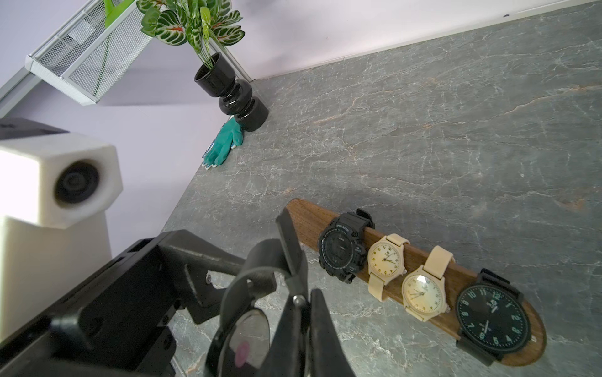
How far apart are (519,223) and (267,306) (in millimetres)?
341

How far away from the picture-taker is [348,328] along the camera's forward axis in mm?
266

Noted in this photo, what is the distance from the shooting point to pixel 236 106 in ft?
1.798

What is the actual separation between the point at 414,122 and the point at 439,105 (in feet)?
0.142

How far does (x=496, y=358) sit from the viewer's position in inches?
5.60

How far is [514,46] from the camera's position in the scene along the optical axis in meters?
0.324

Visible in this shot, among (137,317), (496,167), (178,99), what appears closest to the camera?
(137,317)

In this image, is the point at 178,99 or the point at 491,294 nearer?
the point at 491,294

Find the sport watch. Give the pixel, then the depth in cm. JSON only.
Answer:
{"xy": [341, 248], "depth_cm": 21.8}

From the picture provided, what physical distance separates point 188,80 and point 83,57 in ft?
0.933

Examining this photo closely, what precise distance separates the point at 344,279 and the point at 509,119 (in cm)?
29.6

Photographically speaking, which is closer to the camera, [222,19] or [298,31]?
[222,19]

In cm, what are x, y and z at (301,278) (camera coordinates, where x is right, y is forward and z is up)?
(0.0, 8.9, -3.7)

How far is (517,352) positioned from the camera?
13.9cm

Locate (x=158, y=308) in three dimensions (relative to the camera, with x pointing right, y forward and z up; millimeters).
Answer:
(-81, 119, -66)

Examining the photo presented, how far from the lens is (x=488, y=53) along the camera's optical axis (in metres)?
0.341

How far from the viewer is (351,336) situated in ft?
0.854

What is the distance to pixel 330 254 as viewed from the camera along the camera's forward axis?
22.5 centimetres
